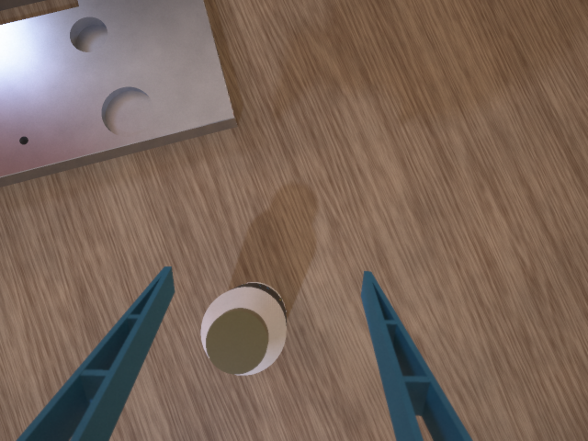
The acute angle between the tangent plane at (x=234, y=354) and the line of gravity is 90 deg.
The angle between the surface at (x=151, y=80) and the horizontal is 0 deg.
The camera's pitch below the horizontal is 84 deg.
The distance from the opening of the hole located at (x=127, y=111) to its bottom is 6 millimeters.
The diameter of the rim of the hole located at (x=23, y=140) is 6 millimeters.
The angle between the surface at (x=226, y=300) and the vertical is 29 deg.
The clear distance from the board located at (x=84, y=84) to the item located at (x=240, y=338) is 119 millimeters.
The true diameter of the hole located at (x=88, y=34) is 28 millimeters.
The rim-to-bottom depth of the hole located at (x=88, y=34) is 10 millimeters.
